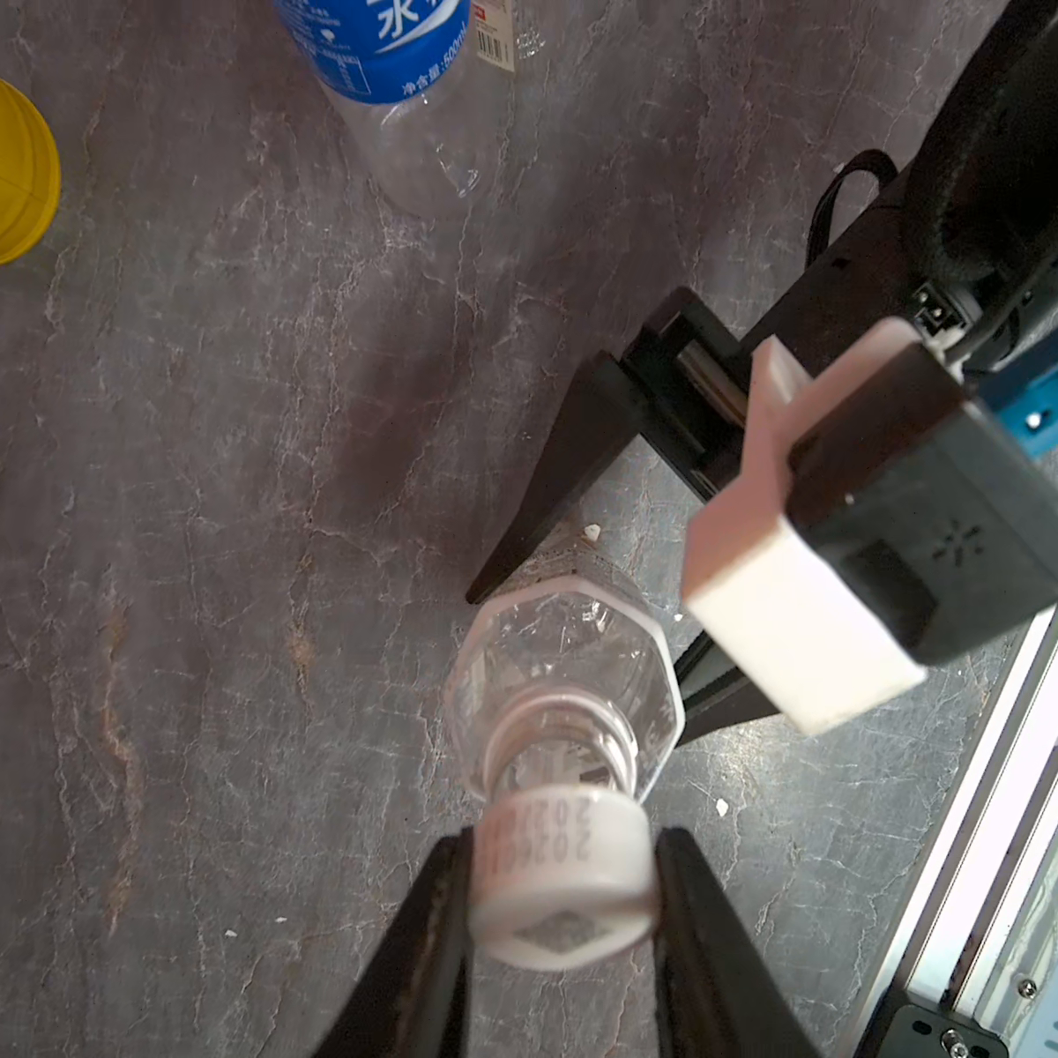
In image coordinates where y increases downward, which object has the smaller y value: the white cap located at [566, 868] or the blue-labelled bottle located at [413, 90]?
Answer: The blue-labelled bottle
A time-of-flight sensor at the camera times light round trips. Which gives the longer round trip: the blue-labelled bottle located at [413, 90] or the white cap located at [566, 868]?
Answer: The blue-labelled bottle
